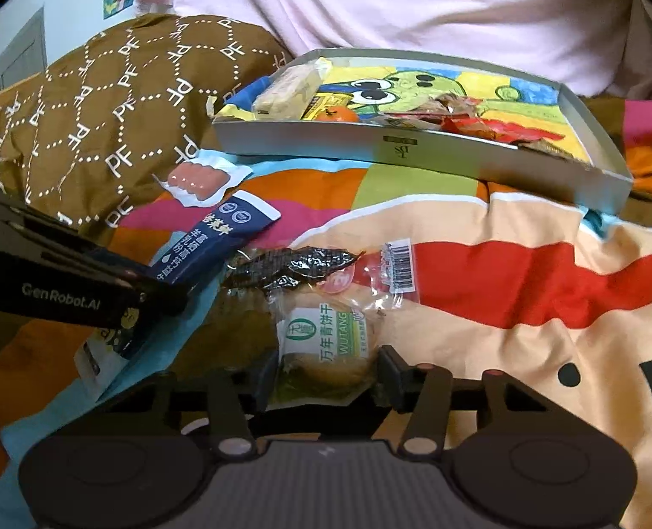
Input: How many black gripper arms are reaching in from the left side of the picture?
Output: One
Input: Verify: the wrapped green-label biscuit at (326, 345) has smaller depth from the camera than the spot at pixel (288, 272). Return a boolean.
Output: true
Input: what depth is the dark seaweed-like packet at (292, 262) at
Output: 7.7 in
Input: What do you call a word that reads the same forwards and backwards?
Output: A palindrome
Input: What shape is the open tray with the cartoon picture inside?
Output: Rectangular
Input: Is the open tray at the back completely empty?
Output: No, it holds several items
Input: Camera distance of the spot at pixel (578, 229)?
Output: 6.7 in
